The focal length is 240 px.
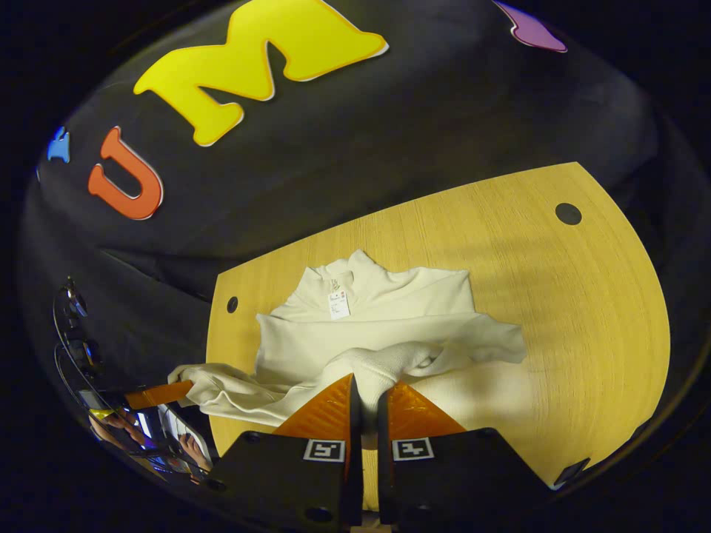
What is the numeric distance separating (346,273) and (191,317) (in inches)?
30.97

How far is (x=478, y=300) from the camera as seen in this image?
36.2 centimetres

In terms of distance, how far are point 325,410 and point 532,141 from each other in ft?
1.886

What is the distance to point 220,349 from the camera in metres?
0.612

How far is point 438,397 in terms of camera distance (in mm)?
308

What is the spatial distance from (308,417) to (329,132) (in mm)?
422

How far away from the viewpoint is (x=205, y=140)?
1.006 ft

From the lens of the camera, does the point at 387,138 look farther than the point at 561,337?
Yes

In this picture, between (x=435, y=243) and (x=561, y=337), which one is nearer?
(x=561, y=337)

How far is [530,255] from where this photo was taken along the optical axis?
0.350m

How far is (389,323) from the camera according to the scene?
0.414 metres

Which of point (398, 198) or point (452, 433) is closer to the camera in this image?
point (452, 433)

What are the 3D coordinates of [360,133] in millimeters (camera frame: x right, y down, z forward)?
(5, -256, 345)

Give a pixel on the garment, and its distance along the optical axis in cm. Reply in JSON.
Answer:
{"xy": [374, 332], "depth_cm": 41.8}

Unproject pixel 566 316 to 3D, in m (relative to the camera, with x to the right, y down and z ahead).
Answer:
(0.347, 0.091, 0.266)

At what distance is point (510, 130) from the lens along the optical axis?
302mm

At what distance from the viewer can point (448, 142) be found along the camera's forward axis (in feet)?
1.164

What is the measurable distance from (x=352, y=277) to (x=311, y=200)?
0.701ft
